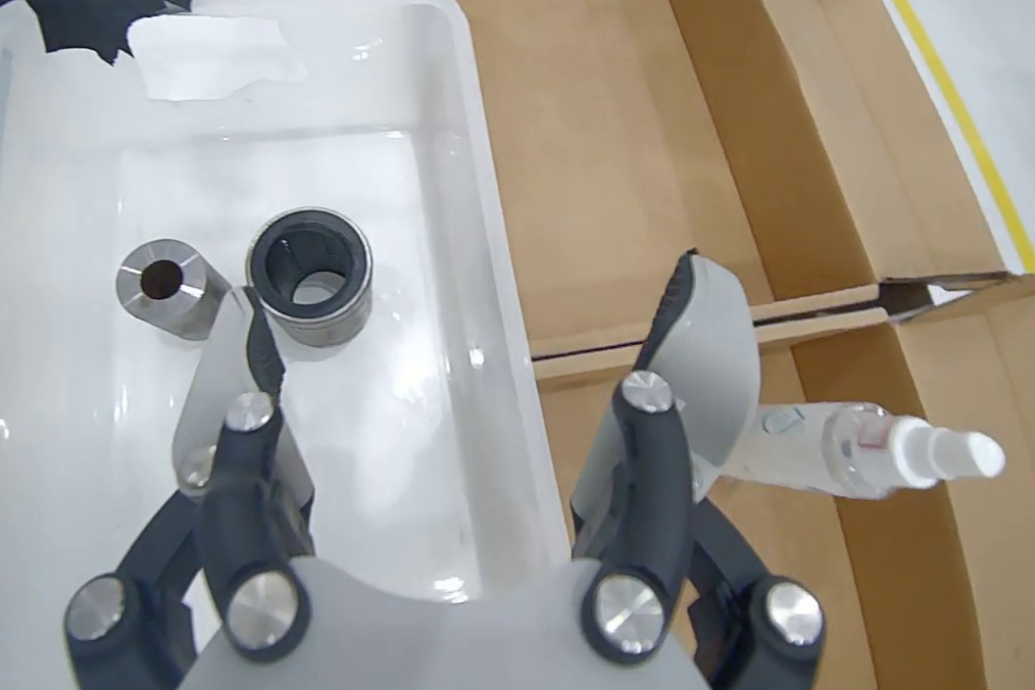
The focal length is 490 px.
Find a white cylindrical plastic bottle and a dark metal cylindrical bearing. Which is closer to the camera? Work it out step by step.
White cylindrical plastic bottle: pixel (849, 451), depth ≈ 18.5 cm
Dark metal cylindrical bearing: pixel (309, 260), depth ≈ 25.0 cm
Compare the depths: 18.5 < 25.0
Answer: white cylindrical plastic bottle
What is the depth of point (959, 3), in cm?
155.3
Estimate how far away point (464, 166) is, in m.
0.217
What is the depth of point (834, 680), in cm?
25.2
